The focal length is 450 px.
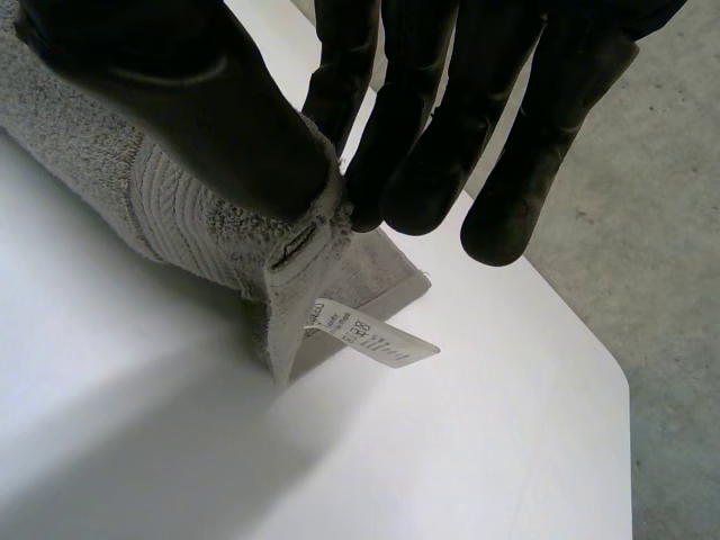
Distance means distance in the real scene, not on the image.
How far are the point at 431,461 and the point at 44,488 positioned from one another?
21.8 centimetres

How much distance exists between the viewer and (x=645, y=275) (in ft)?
2.11

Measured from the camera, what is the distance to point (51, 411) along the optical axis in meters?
0.18

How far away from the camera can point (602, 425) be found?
1.691 feet

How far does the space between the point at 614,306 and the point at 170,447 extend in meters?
0.68

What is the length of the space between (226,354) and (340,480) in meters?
0.09

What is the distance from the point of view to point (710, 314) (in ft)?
2.02

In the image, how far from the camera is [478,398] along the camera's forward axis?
1.248 ft

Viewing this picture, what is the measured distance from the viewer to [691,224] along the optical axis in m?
0.60

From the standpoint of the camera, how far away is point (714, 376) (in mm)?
633

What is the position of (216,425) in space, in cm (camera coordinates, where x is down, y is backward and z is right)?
(7.7, -21.4, -6.8)

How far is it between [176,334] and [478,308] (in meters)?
0.35

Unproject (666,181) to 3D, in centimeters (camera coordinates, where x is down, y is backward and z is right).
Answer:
(-11.6, -60.1, 42.5)

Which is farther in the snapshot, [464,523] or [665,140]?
[665,140]

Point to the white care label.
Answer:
(371, 339)

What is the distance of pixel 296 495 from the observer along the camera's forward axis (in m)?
0.22

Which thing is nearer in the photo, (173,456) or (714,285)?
(173,456)

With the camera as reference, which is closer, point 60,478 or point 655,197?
point 60,478
